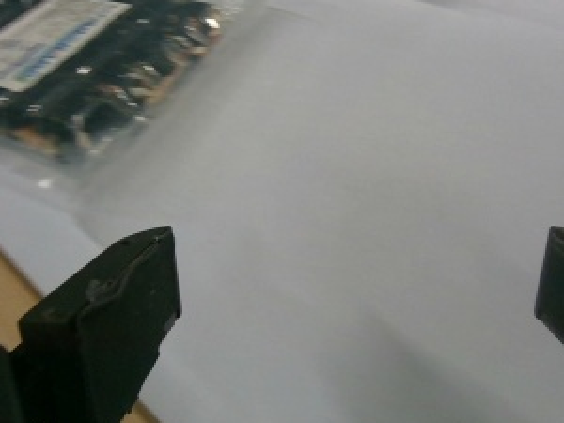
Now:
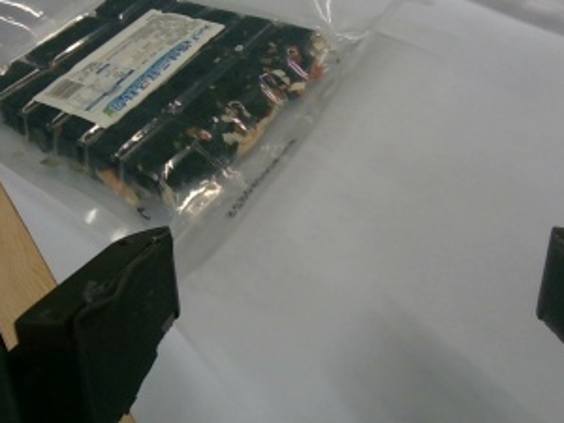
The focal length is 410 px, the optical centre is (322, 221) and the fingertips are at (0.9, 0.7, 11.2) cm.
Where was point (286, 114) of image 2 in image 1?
[189, 73]
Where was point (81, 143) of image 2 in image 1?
out of view
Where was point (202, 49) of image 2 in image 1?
[111, 24]
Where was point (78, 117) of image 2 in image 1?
out of view
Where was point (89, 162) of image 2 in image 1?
[4, 123]
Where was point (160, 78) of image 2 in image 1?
[71, 48]
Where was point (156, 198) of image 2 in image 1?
[71, 143]
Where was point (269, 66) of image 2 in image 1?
[171, 34]
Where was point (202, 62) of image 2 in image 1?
[111, 34]
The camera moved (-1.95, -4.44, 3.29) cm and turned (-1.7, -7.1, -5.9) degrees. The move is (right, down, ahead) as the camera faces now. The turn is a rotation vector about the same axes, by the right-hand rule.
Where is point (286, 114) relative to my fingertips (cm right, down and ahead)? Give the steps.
Same point in image 1: (189, 73)
Lens distortion: small
Without the rotation = (189, 73) rotated by (1.7, 7.1, 5.9) degrees = (258, 54)
Shift in y = 54 - 114 = -60 px
Pixels from centre = 54 - 221 = -167 px
Depth = (focal length · move down - pixels from centre · move ahead) / shift = (410 · (-4.44) - (-167) · 3.29) / (-60) = (-1820.4 - (-549.43)) / (-60) = -1270.97 / (-60) = 21.2 cm
Right of the camera = (x - centre x) · depth / focal length = (286 - 322) · 21.2 / 410 = -1.9 cm
Down from the camera = (y - centre y) · depth / focal length = (114 - 221) · 21.2 / 410 = -5.5 cm
Offset = (right, down, depth) - fingertips = (-1.9, -5.5, 21.2) - (0.9, 0.7, 11.2) = (-2.8, -6.2, 10.0) cm
Between the fingers? no
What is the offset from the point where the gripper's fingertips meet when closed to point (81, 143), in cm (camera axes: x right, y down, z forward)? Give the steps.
Same point in image 1: out of view, so can't triangulate
Depth by eye ≈ 19.1 cm
Right of the camera = (x - centre x) · depth / focal length = (81 - 322) · 19.1 / 410 = -11.2 cm
Down from the camera = (y - centre y) · depth / focal length = (143 - 221) · 19.1 / 410 = -3.6 cm
Offset = (right, down, depth) - fingertips = (-11.2, -3.6, 19.1) - (0.9, 0.7, 11.2) = (-12.1, -4.3, 7.9) cm
Between the fingers? no
